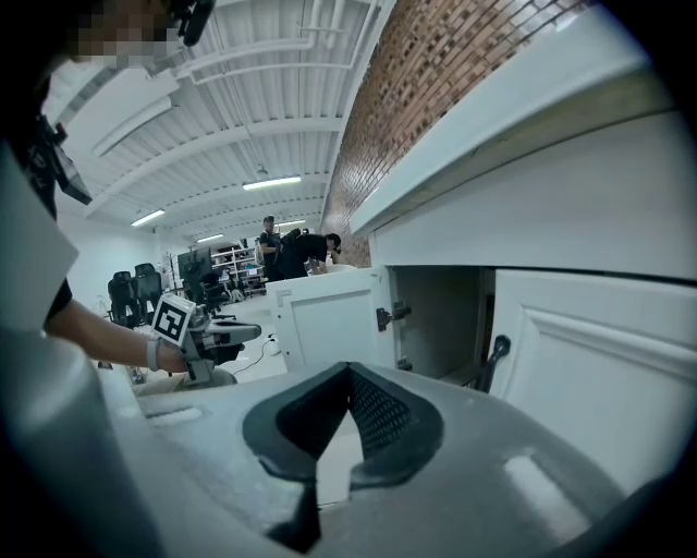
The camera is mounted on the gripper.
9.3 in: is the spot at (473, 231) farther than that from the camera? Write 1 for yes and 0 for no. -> 0
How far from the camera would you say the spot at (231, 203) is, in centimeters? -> It's about 367.9 cm away.
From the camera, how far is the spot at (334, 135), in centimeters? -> About 225.4 cm.
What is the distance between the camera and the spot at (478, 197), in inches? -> Approximately 5.3 in.
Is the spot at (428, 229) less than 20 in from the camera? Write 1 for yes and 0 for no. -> 1
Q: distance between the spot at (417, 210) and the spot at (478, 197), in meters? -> Looks like 0.109 m.
